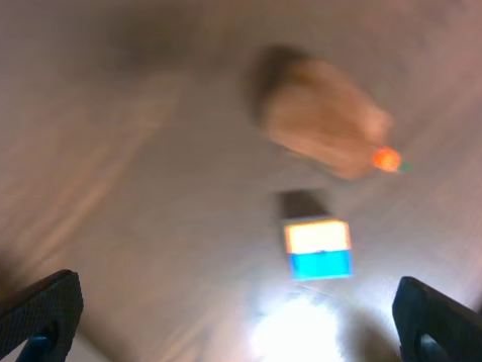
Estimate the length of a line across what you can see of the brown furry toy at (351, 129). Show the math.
Physical size ≈ 15.5 cm
Opposite edges: (267, 83), (398, 155)
Apparent size = √((398 − 267)² + (155 − 83)²) = 149 px
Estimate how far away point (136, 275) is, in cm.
36.3
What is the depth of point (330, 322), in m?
0.344
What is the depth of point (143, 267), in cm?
36.2
